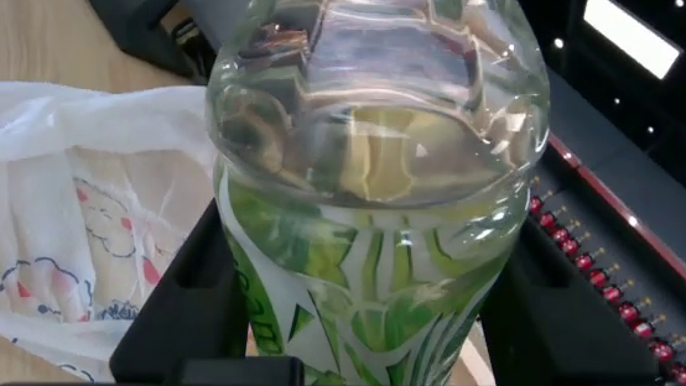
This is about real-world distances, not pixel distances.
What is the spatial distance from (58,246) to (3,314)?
7.9cm

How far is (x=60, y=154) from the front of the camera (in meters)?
0.35

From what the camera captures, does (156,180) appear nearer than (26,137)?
No

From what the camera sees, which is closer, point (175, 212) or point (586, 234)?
point (175, 212)

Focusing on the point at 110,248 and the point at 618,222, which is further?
the point at 618,222

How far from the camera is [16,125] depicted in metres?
0.29

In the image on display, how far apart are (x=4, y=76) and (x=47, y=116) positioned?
0.13 meters

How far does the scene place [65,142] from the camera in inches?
13.25

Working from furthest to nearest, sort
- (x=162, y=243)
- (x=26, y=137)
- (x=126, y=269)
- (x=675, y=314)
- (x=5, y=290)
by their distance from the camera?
(x=675, y=314) > (x=162, y=243) > (x=126, y=269) > (x=26, y=137) > (x=5, y=290)

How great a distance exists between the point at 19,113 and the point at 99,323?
6.75 inches

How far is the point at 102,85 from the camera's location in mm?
508

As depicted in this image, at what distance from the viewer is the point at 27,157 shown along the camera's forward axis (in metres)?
0.30

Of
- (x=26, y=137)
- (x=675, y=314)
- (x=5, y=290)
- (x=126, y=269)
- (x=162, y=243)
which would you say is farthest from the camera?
(x=675, y=314)

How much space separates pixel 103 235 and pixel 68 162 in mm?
77

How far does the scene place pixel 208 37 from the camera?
0.63 m

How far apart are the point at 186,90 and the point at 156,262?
0.18 metres

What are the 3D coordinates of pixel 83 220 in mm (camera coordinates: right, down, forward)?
(-221, 24, 340)

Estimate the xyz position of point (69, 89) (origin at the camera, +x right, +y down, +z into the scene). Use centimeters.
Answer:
(-23.5, -8.9, 34.1)

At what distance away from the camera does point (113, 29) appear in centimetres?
61.9

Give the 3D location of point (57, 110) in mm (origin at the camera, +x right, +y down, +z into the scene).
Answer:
(-234, -67, 323)

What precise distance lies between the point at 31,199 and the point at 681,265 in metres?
2.10

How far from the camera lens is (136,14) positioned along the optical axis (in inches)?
28.07

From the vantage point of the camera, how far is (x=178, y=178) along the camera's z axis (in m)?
0.48
